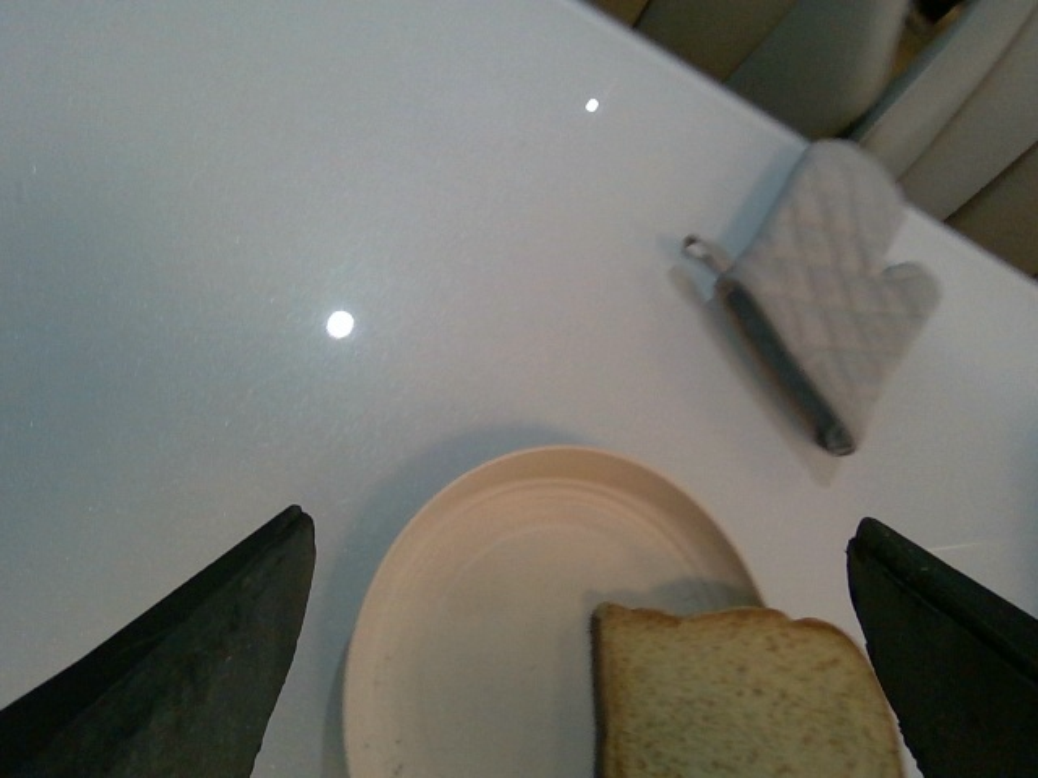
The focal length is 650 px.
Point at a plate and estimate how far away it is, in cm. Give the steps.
Location: (487, 584)
Opposite edges: (407, 525), (593, 708)
Apparent size = sqrt((593 - 407)^2 + (708 - 525)^2) = 261 px
Physical size: about 12.2 cm
Depth = focal length * physical size / apparent size = 650 * 12.2 / 261 = 30.4 cm
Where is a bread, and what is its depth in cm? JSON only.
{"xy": [740, 699], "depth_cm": 28.4}
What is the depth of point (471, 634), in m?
0.288
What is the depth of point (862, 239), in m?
0.496
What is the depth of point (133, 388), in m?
0.295
